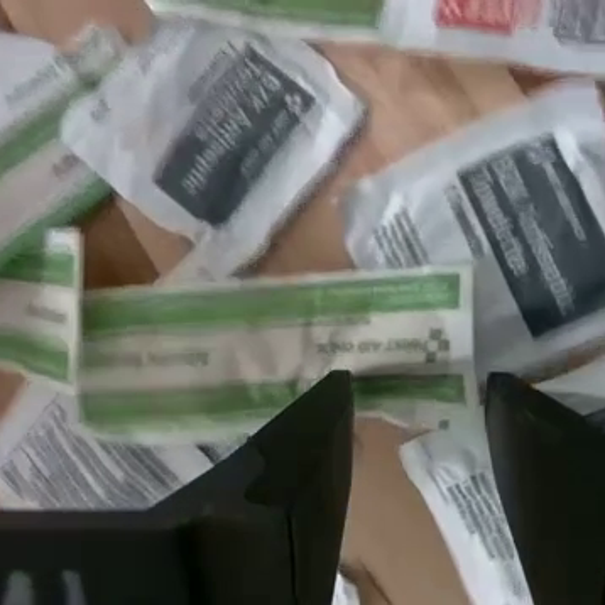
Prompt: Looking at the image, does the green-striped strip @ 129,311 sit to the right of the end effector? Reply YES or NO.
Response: NO

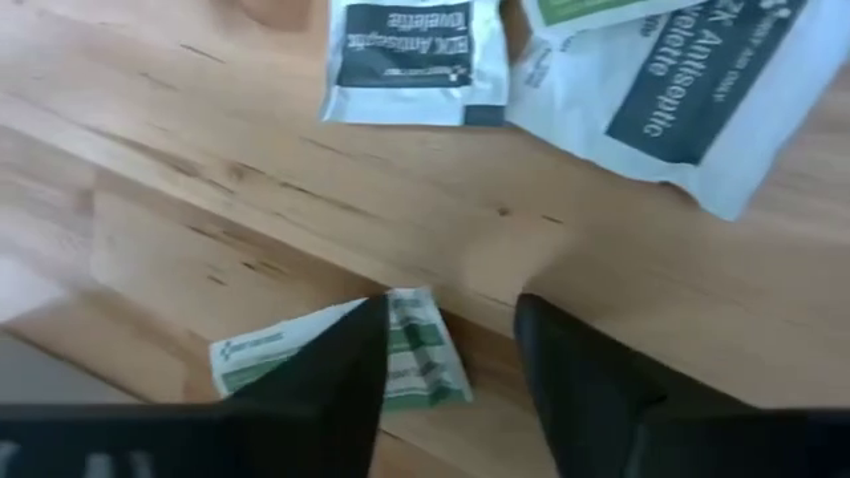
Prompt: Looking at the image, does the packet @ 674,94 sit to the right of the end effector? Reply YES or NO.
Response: YES

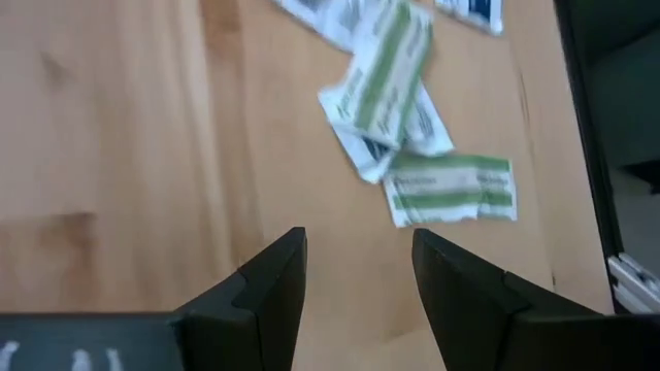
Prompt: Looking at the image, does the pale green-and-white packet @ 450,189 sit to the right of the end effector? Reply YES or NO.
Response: YES

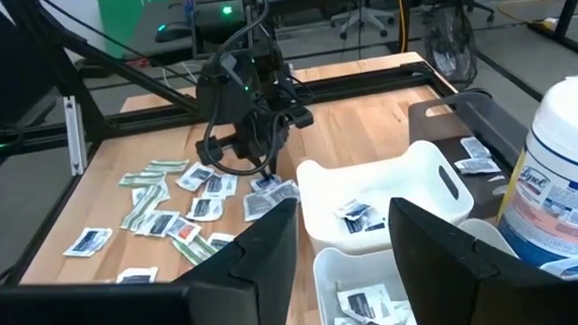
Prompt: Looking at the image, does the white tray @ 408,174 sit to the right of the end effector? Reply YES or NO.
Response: YES

